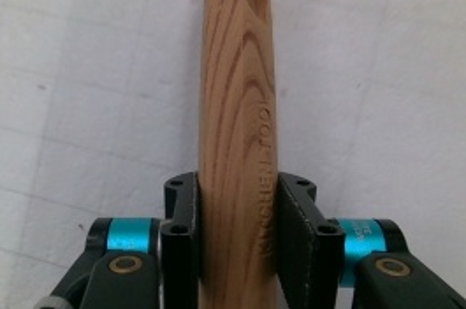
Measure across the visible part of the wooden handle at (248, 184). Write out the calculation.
Actual span ≈ 1.7 cm
Edges: (201, 184), (275, 184)
Apparent span = 275 - 201 = 74 px
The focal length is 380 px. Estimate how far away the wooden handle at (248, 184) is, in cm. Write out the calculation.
Depth = focal length · actual span / apparent span = 380 · 1.7 / 74 = 8.7 cm
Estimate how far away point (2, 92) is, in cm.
12.4
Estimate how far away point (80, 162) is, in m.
0.12
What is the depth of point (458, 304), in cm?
6.2
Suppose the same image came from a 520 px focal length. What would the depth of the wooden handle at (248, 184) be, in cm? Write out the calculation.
Depth = focal length · actual span / apparent span = 520 · 1.7 / 74 = 11.9 cm
